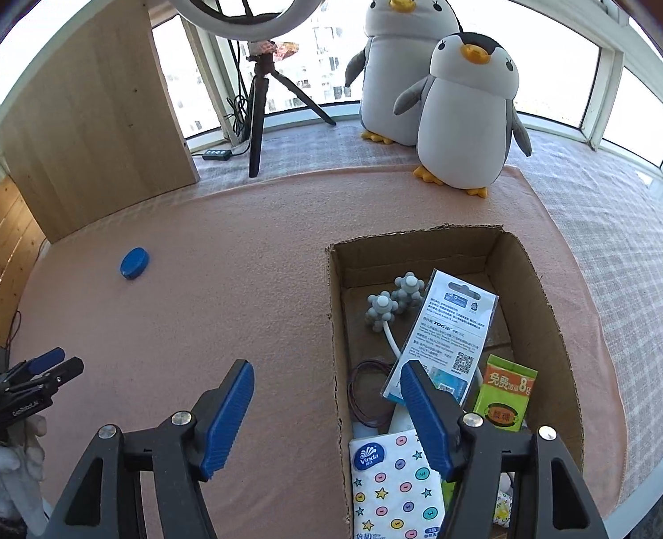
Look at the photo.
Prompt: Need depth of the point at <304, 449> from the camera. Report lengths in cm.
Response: 18.6cm

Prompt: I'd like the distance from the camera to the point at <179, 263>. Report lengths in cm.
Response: 31.8cm

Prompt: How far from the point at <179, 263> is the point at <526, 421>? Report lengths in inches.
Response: 16.6in

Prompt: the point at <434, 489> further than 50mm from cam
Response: yes

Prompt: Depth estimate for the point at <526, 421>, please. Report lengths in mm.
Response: 166mm

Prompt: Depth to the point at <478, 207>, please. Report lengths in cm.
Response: 31.3cm

